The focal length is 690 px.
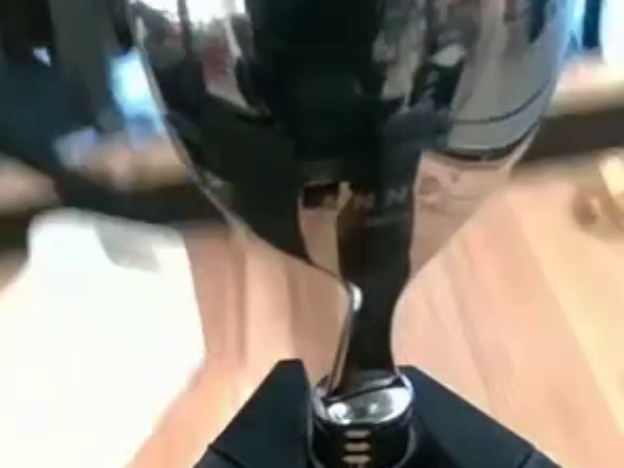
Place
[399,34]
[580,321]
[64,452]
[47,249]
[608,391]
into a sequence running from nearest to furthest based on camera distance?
[399,34] < [64,452] < [608,391] < [580,321] < [47,249]

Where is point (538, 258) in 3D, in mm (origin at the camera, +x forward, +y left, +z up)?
(516, -170, -19)

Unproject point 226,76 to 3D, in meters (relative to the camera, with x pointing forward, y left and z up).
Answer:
(0.077, 0.010, 0.017)

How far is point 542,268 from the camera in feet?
1.658

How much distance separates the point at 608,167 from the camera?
0.578 meters

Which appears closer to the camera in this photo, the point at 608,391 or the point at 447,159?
the point at 447,159

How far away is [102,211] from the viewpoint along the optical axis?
0.614m

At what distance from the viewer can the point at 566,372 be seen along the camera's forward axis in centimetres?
43.0

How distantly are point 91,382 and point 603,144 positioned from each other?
46.7cm

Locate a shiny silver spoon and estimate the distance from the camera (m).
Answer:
[338, 22], 0.073 m

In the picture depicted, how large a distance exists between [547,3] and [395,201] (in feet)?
0.090

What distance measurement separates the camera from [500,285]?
498 millimetres

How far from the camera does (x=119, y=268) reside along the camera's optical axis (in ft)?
1.677

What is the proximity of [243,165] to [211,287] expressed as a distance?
47.6cm

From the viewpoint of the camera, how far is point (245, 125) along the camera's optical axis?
0.079 meters

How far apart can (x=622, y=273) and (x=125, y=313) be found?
36.6 cm

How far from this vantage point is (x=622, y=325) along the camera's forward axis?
45.2 cm

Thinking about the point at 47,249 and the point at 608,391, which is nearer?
the point at 608,391
